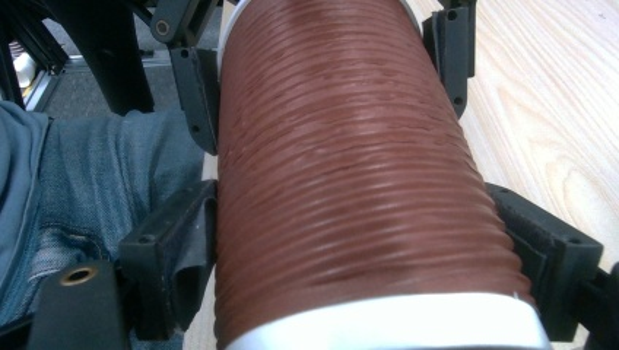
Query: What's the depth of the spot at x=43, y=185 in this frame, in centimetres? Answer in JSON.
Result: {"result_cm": 23.9}
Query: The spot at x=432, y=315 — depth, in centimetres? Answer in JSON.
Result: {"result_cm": 4.4}
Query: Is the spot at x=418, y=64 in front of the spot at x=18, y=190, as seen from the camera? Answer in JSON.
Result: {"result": true}
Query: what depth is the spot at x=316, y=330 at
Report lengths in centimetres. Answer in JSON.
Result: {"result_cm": 4.6}
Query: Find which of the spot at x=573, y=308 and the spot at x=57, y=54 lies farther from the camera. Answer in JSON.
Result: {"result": "spot at x=57, y=54"}
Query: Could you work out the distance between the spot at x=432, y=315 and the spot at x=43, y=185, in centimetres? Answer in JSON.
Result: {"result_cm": 29.3}
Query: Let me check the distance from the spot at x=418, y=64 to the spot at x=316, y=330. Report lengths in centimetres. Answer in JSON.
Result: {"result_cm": 6.5}
